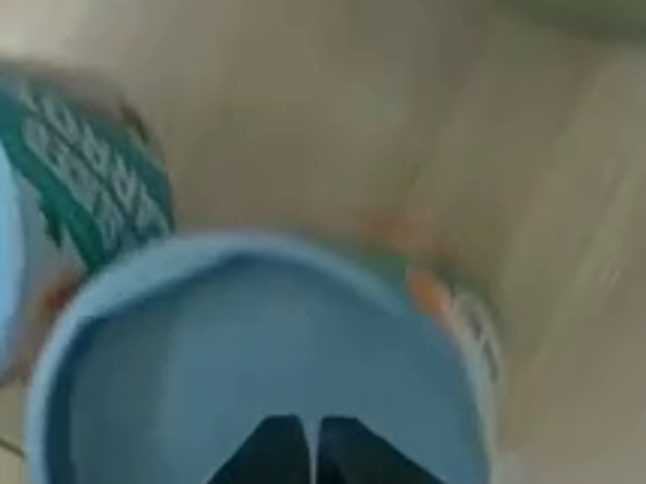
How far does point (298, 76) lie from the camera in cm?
23.7

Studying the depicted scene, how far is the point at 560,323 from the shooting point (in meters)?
0.229

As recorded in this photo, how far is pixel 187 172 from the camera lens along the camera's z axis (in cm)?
24.5

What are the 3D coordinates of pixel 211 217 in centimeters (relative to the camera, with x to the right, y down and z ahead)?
(-2.9, -0.6, 24.5)

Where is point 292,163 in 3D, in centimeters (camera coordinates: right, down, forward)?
(-0.8, -1.9, 23.9)

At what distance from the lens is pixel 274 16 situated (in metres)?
0.237

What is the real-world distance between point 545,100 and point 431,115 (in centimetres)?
2.5

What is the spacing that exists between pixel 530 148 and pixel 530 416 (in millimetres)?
62

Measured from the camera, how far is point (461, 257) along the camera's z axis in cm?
23.2

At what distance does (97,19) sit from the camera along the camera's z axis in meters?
0.246

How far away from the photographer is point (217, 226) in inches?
9.64

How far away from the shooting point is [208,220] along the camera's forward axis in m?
0.245

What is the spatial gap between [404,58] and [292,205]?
0.142 feet

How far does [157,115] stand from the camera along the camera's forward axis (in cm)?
24.5

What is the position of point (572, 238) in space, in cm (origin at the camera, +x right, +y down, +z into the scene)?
(5.5, 0.0, 22.7)
